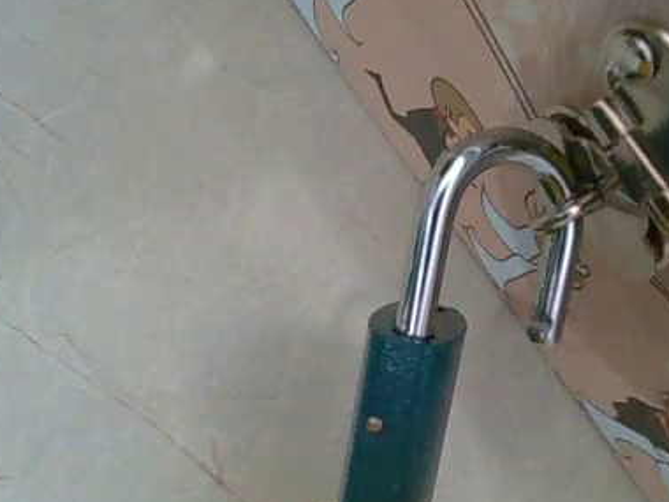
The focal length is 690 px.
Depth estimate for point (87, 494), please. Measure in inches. Looks like 4.8 inches.
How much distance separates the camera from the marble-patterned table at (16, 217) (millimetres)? Looks like 130 millimetres.
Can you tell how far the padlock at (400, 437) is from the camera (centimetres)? That's 7.4 centimetres.
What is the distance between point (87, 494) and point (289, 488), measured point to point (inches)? 1.4 inches or so.
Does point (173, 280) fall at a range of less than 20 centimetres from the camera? Yes
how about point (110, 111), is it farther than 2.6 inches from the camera Yes
